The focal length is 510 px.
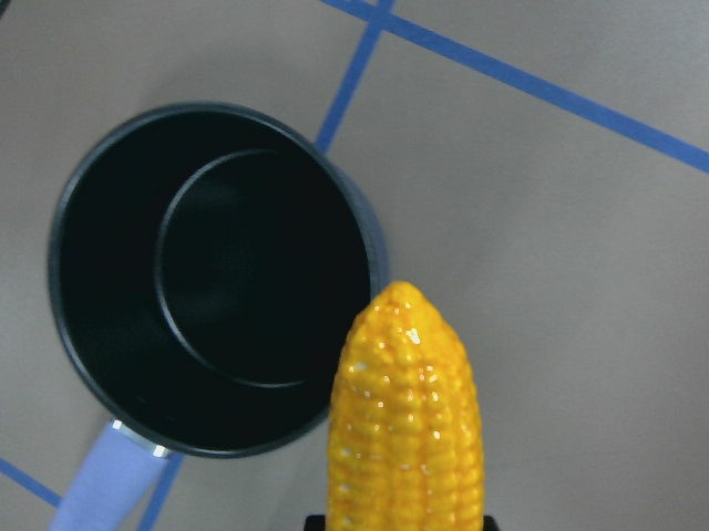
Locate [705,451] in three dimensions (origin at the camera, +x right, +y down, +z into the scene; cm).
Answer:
(20.0, 10.8, 29.1)

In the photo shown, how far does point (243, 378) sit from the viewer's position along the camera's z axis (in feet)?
1.077

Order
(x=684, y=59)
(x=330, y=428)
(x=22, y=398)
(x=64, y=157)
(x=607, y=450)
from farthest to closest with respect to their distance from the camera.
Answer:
1. (x=22, y=398)
2. (x=64, y=157)
3. (x=607, y=450)
4. (x=684, y=59)
5. (x=330, y=428)

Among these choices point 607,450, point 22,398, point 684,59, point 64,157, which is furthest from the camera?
point 22,398

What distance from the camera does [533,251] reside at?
29.9 cm

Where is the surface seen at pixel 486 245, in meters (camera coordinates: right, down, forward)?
(0.078, -0.011, 0.304)

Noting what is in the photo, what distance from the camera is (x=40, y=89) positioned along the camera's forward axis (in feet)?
1.155

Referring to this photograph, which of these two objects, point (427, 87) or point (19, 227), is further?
point (19, 227)

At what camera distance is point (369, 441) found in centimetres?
13.4

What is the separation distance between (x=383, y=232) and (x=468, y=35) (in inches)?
4.90

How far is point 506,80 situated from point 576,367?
173 millimetres

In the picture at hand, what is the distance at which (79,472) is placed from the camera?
351mm

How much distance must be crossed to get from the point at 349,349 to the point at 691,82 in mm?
259

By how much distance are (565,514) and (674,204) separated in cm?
19.4

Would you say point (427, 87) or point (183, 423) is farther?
point (427, 87)

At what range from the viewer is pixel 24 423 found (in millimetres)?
379

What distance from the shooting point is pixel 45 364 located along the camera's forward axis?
0.371 m

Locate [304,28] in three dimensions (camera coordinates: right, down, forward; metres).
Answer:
(-0.031, -0.145, 0.314)

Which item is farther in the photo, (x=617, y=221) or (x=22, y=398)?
(x=22, y=398)

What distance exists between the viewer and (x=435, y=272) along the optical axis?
311mm

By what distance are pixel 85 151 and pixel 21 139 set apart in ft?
0.171

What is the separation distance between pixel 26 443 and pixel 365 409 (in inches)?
14.25

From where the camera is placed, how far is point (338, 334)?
317 millimetres
